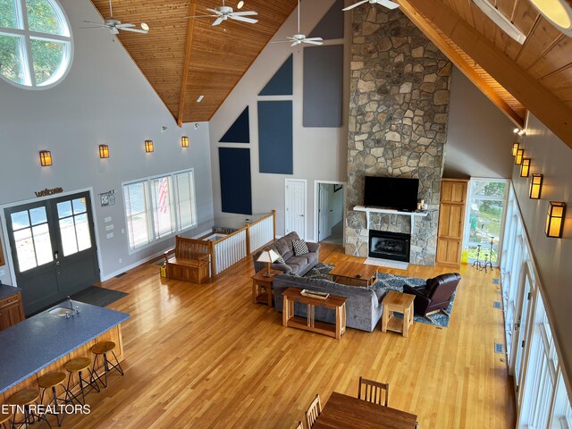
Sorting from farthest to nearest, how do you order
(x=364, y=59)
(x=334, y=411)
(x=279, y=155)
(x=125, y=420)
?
(x=279, y=155), (x=364, y=59), (x=125, y=420), (x=334, y=411)

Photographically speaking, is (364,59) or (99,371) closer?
(99,371)

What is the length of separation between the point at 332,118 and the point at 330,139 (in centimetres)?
59

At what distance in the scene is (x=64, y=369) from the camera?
5.83m

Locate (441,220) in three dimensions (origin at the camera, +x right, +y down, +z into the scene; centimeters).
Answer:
(391, 15, 1045)

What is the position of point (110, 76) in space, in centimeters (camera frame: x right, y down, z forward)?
(-405, -318, 956)

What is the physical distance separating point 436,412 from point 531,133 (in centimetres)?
441

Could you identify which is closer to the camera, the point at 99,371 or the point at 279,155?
the point at 99,371

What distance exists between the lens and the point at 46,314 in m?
6.42

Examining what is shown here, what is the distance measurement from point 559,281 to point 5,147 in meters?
8.72

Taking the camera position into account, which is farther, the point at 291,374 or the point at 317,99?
the point at 317,99

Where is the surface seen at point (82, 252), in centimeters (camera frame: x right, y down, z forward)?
(-461, 86, 941)

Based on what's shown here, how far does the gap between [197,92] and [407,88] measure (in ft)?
18.0

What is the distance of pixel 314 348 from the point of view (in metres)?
7.10

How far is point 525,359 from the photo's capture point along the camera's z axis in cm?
498

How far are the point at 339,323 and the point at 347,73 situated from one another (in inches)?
265

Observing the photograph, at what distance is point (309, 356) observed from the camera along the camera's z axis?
6.87 meters

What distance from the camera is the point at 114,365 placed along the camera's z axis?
656 centimetres

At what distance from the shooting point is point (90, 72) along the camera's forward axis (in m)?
9.09

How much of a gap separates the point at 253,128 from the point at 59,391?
867 centimetres

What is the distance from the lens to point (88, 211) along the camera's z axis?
31.1ft

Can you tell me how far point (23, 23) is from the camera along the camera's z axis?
776 centimetres

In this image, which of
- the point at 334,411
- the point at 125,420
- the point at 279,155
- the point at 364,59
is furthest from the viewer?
the point at 279,155
